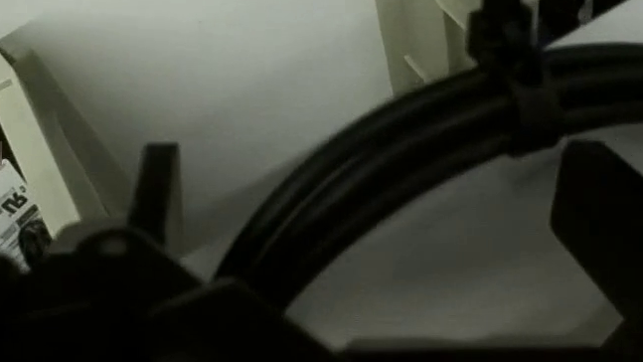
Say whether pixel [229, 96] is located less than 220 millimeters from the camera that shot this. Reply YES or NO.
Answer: NO.
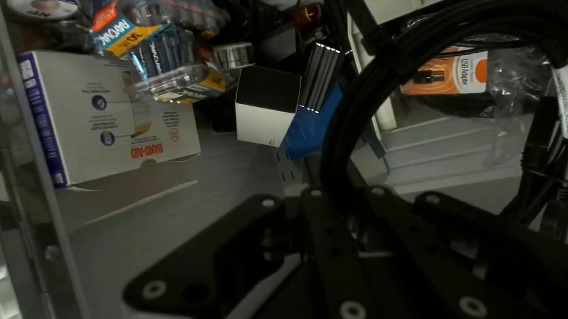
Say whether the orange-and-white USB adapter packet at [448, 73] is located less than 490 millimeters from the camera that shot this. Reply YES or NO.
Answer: YES.
